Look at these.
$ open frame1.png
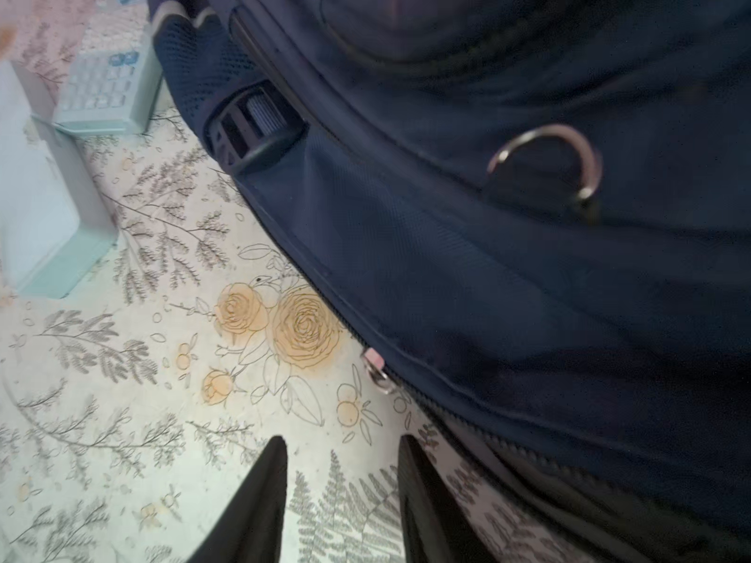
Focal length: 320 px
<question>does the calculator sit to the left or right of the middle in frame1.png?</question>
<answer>Left.</answer>
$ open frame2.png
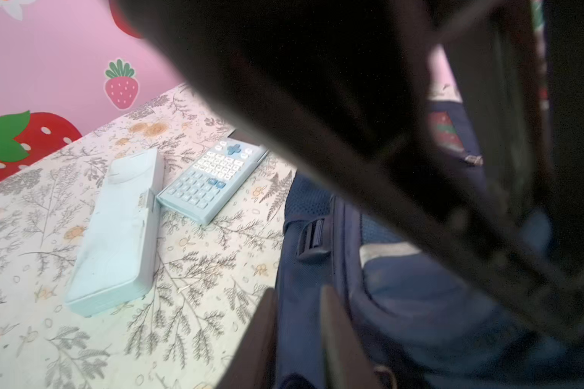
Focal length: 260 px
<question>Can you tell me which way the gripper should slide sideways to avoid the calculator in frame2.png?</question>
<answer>Right.</answer>
